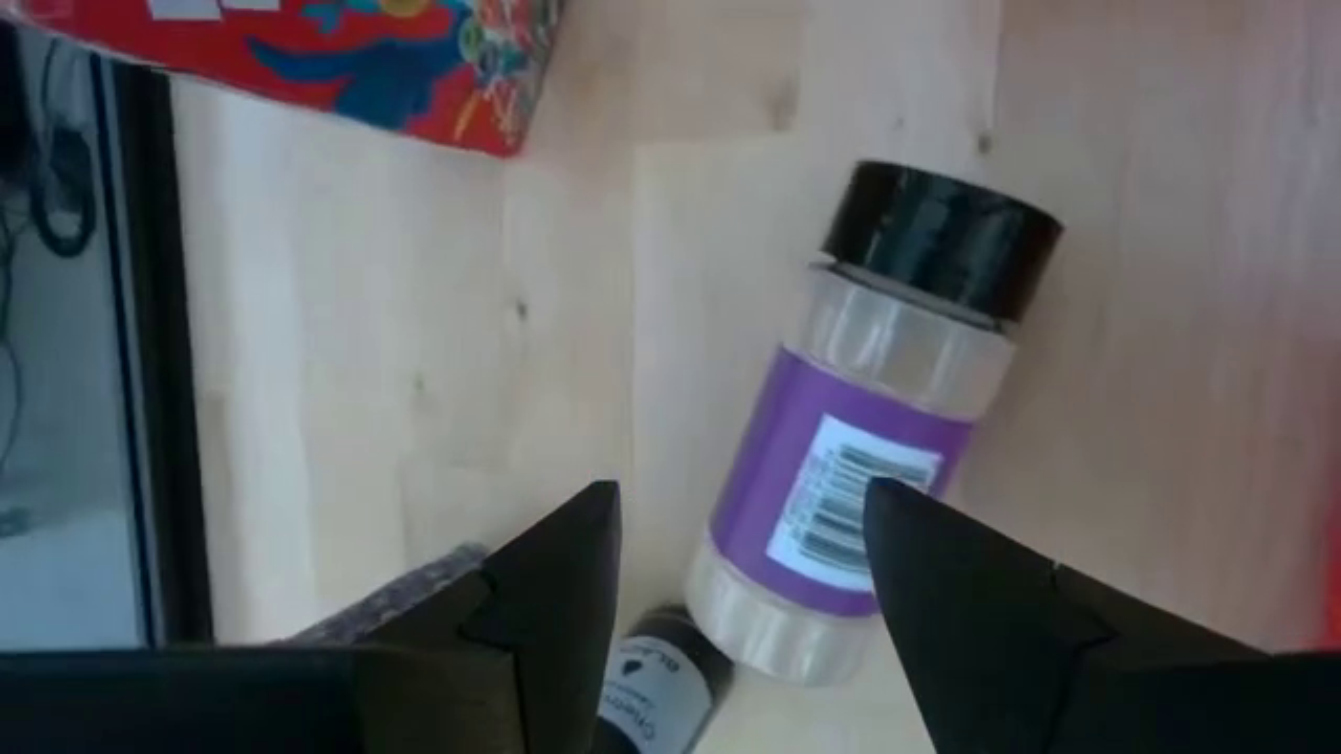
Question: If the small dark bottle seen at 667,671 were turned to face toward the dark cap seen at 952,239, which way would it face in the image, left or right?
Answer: right

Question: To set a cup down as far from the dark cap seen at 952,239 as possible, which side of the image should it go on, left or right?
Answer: left

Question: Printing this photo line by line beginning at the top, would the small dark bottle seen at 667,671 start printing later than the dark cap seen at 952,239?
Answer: yes

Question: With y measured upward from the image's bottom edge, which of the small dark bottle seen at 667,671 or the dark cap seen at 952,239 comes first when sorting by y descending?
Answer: the dark cap

